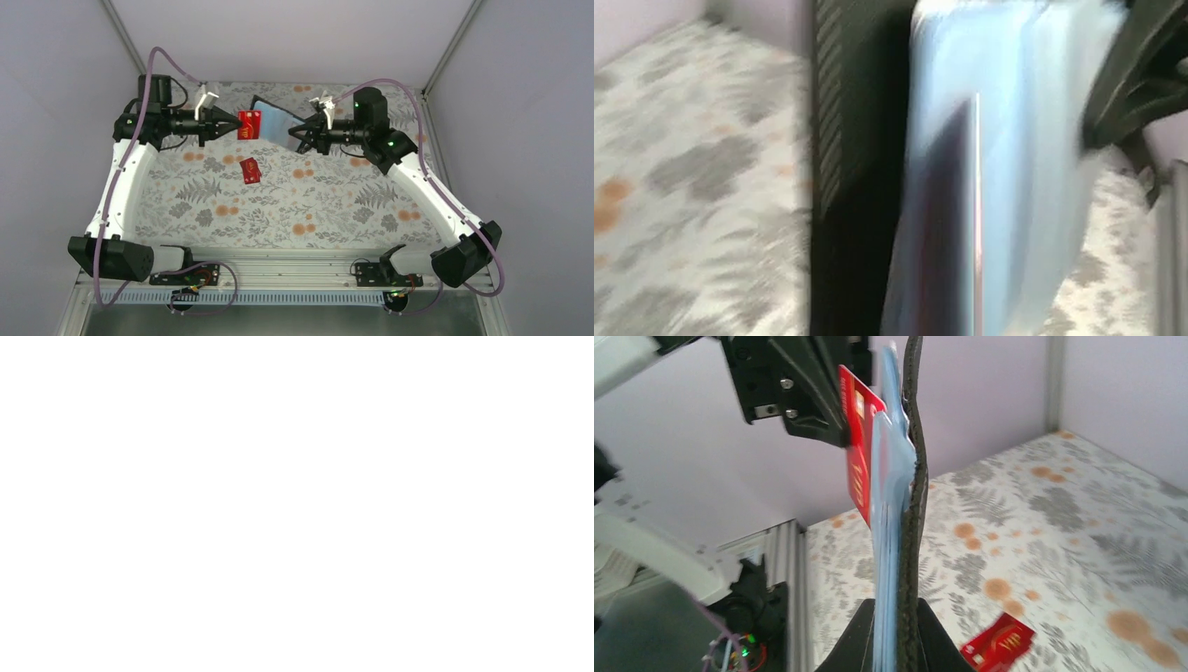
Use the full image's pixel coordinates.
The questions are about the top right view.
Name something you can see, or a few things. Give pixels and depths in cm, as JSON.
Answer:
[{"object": "holder", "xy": [853, 194], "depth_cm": 12.2}]

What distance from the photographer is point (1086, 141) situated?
0.18 meters

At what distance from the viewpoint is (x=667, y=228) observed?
1.976ft

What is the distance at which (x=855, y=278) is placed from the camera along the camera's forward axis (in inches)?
5.00

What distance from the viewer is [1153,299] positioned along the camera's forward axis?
0.63m

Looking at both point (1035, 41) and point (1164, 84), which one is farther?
point (1164, 84)

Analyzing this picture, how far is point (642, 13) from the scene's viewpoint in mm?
824

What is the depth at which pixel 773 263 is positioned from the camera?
1.934ft

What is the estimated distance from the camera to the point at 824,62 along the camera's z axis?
110 millimetres

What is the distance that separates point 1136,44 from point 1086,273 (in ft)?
1.68

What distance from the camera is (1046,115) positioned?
0.483ft

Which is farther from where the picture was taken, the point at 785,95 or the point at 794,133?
the point at 785,95

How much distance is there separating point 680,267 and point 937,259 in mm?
497

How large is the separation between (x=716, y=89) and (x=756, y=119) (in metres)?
0.08

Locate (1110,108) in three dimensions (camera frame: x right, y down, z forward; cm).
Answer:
(6.5, -1.8, 17.4)

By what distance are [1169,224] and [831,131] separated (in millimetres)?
723

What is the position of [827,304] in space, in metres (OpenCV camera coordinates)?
(-0.013, 0.028, 0.126)

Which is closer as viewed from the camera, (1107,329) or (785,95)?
(1107,329)
